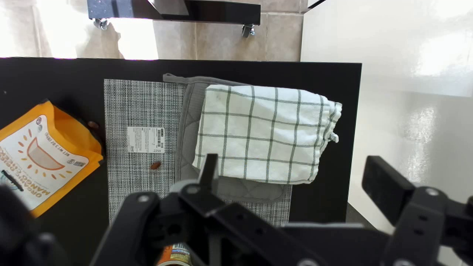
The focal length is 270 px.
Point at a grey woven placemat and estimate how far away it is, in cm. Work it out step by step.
Position in the image: (143, 102)
Edge pixels: (106, 149), (174, 149)
Apparent size = 174 - 106 = 68 px
Physical size ~ 11.4 cm
Depth = focal length * physical size / apparent size = 270 * 11.4 / 68 = 45.3 cm
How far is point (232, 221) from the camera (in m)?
0.088
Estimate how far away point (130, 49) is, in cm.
122.4
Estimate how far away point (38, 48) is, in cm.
119.3
